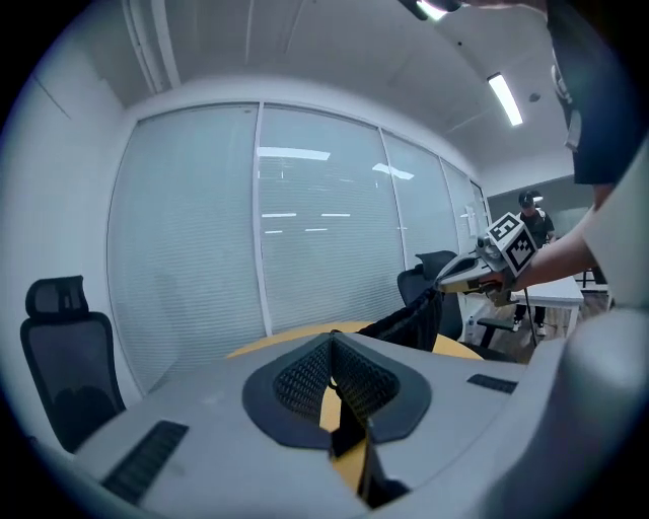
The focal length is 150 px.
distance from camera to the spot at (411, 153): 50 inches
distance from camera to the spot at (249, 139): 31 inches
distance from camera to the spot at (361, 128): 42 inches
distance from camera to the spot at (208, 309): 27 inches
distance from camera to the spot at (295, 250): 34 inches
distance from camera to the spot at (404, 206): 46 inches
